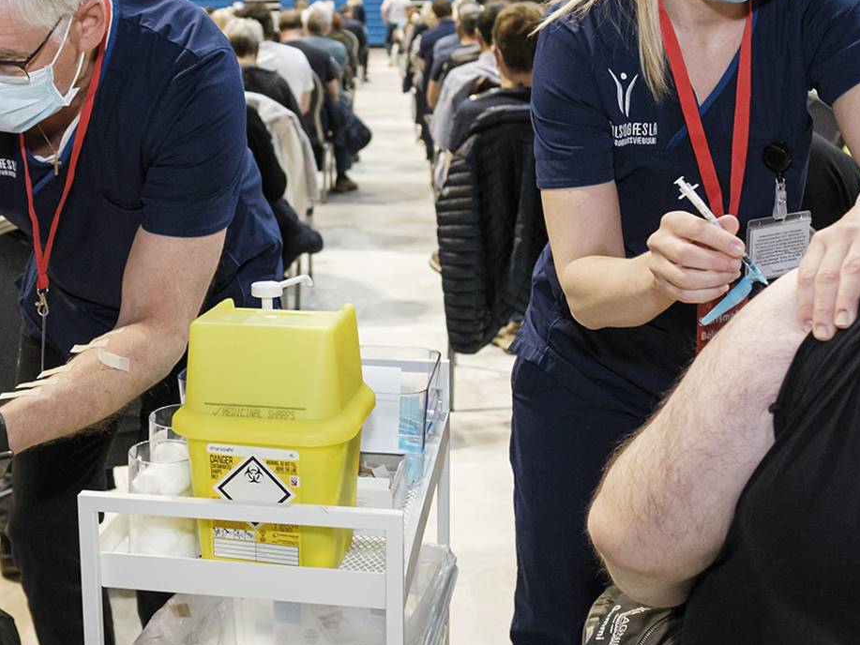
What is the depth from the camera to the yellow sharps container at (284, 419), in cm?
111.5
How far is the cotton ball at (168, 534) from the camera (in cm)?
121.7
